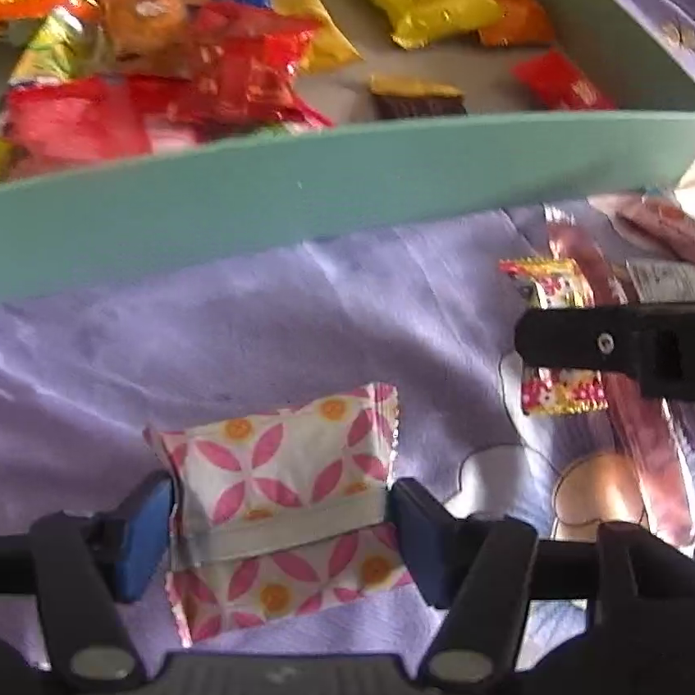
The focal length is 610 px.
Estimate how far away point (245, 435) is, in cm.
15.1
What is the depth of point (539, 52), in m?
0.330
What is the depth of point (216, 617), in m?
0.139
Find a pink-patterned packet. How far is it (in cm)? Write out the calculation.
Pixel: (286, 470)
Edge pixels: (264, 413), (308, 615)
Span in pixels = sqrt((308 - 264)^2 + (615 - 413)^2) = 207 px
Actual span: about 5.2 cm
Distance from the camera = focal length * actual span / span in pixels = 610 * 5.2 / 207 = 15.3 cm
